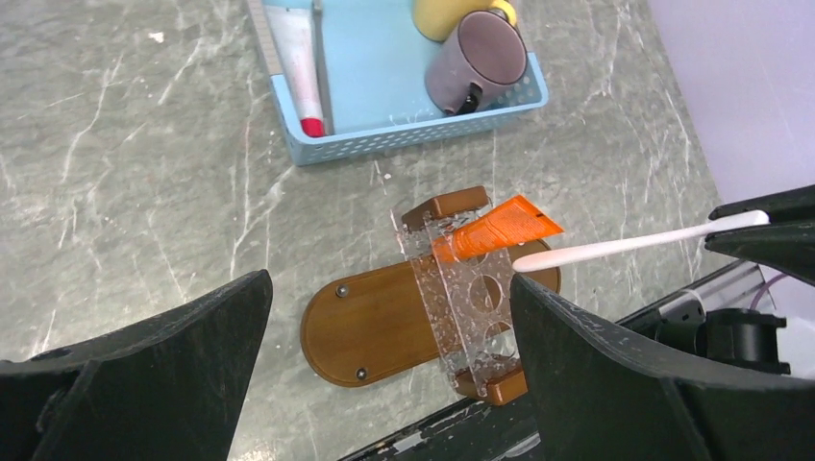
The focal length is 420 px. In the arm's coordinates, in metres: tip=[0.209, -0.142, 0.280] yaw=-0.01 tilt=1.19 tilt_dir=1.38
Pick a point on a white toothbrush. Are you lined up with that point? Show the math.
White toothbrush: pixel (720, 225)
Going straight down, the gripper lands at: (281, 318)
Error right in the image ≈ 0.167 m
Error up in the image ≈ 0.037 m
Image right, in the arm's axes = (cos(yaw), sin(yaw)) = (cos(-0.01), sin(-0.01)) = (1.000, -0.010)
Image up, in the arm's axes = (-sin(yaw), cos(yaw)) = (0.010, 1.000)
Move = error right × image right + error up × image up = 0.167 × (1.000, -0.010) + 0.037 × (0.010, 1.000) = (0.167, 0.035) m
Goal = tip + move = (0.209, -0.142) + (0.167, 0.035) = (0.376, -0.107) m
Length of the move = √(0.167² + 0.035²) = 0.171 m
Lined up (within 0.02 m)? 0.171 ≥ 0.02, so no
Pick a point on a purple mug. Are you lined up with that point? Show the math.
Purple mug: pixel (477, 67)
Going straight down, the gripper lands at: (281, 318)
Error right in the image ≈ 0.160 m
Error up in the image ≈ 0.257 m
Image right, in the arm's axes = (cos(yaw), sin(yaw)) = (cos(-0.01), sin(-0.01)) = (1.000, -0.010)
Image up, in the arm's axes = (-sin(yaw), cos(yaw)) = (0.010, 1.000)
Move = error right × image right + error up × image up = 0.160 × (1.000, -0.010) + 0.257 × (0.010, 1.000) = (0.163, 0.255) m
Goal = tip + move = (0.209, -0.142) + (0.163, 0.255) = (0.372, 0.113) m
Length of the move = √(0.163² + 0.255²) = 0.303 m
Lined up (within 0.02 m)? 0.303 ≥ 0.02, so no
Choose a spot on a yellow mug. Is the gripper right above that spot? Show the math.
Yellow mug: pixel (429, 19)
Going straight down, the gripper lands at: (281, 318)
Error right in the image ≈ 0.133 m
Error up in the image ≈ 0.350 m
Image right, in the arm's axes = (cos(yaw), sin(yaw)) = (cos(-0.01), sin(-0.01)) = (1.000, -0.010)
Image up, in the arm's axes = (-sin(yaw), cos(yaw)) = (0.010, 1.000)
Move = error right × image right + error up × image up = 0.133 × (1.000, -0.010) + 0.350 × (0.010, 1.000) = (0.137, 0.349) m
Goal = tip + move = (0.209, -0.142) + (0.137, 0.349) = (0.346, 0.207) m
Length of the move = √(0.137² + 0.349²) = 0.375 m
Lined up (within 0.02 m)? 0.375 ≥ 0.02, so no
